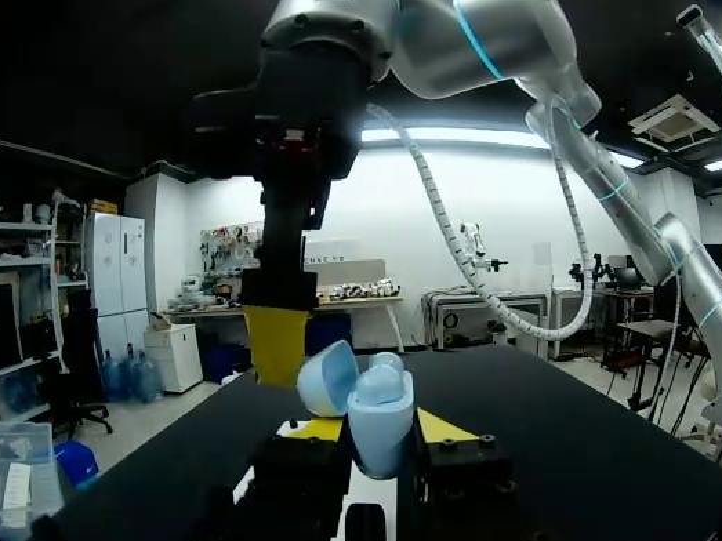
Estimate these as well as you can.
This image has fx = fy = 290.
Q: quick q: point (167,177) under 700 cm from the cam?
1: Yes
2: No
A: 1
Q: Point (278,353) — depth?
1: 10 cm
2: 7 cm
3: 15 cm
A: 1
Q: How far apart are point (452,184) and point (449,188) in real space, point to point?
1: 13 cm
2: 28 cm
3: 6 cm
A: 3
Q: I need to know: is point (521,340) over 600 cm from the camera?
1: No
2: Yes
A: 1
Q: Taking 130 cm as the threshold, is point (543,193) beyond it from the camera?
1: Yes
2: No
A: 1
Q: Say the depth of point (452,184).
1: 1340 cm
2: 310 cm
3: 505 cm
4: 823 cm
A: 2
Q: From point (167,177), how far is point (543,193)?
1: 248 cm
2: 476 cm
3: 914 cm
A: 2
